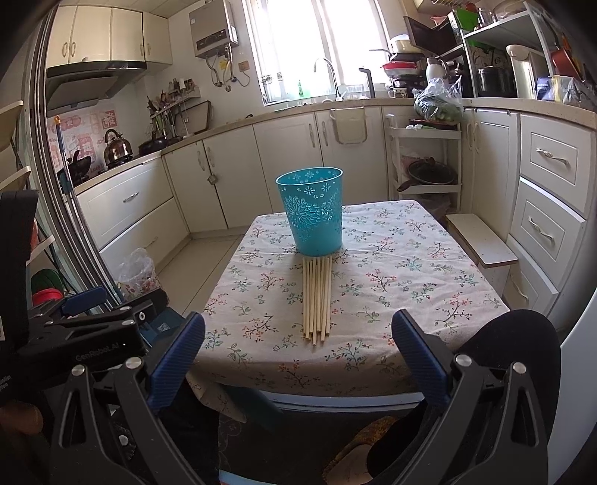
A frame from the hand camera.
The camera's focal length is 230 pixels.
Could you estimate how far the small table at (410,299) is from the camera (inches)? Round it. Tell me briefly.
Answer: From the lens, the small table at (410,299) is about 12 in away.
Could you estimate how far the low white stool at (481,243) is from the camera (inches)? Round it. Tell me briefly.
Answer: From the lens, the low white stool at (481,243) is about 25 in away.
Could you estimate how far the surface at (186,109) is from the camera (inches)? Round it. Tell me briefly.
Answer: From the lens, the surface at (186,109) is about 62 in away.
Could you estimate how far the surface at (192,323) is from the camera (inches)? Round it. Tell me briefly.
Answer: From the lens, the surface at (192,323) is about 4 in away.
